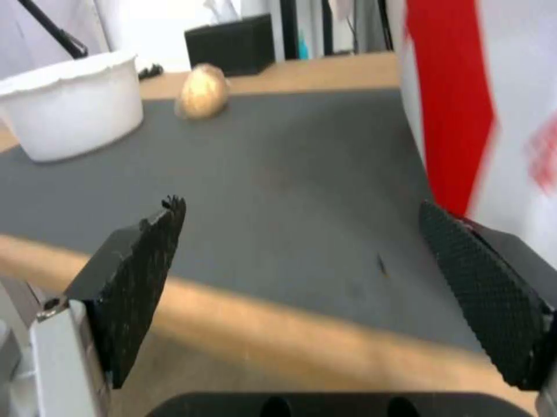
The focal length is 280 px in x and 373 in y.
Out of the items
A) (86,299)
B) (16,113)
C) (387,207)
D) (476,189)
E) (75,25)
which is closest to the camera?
(86,299)

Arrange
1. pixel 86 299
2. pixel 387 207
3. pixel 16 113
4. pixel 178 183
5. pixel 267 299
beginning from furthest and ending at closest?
pixel 16 113 > pixel 178 183 > pixel 387 207 > pixel 267 299 > pixel 86 299

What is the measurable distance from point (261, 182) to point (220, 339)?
0.485 ft

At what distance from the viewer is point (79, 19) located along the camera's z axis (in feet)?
3.056

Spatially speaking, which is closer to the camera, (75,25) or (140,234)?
(140,234)

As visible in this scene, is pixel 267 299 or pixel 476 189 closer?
pixel 476 189

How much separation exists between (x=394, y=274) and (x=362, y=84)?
1.309ft

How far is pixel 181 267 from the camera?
0.235 metres

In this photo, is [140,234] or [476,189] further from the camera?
[476,189]

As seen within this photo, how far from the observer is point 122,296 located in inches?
3.18

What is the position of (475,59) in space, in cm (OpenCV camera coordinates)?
(9.1, -5.2, 13.0)

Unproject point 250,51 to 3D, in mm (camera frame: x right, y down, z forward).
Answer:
(-67, -283, 679)

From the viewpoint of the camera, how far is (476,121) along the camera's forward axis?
137 millimetres

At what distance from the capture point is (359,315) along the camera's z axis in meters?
0.176

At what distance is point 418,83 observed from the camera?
0.179 meters

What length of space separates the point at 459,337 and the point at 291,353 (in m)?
0.095

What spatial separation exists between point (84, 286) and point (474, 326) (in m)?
0.118

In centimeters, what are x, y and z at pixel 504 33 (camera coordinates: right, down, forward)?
(9.3, -5.4, 11.5)

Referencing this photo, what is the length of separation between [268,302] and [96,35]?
107.8 cm

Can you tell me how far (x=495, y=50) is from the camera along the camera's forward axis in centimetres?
12.0

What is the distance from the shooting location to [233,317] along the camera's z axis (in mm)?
196

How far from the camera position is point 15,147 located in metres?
0.554

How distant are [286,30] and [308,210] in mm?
760
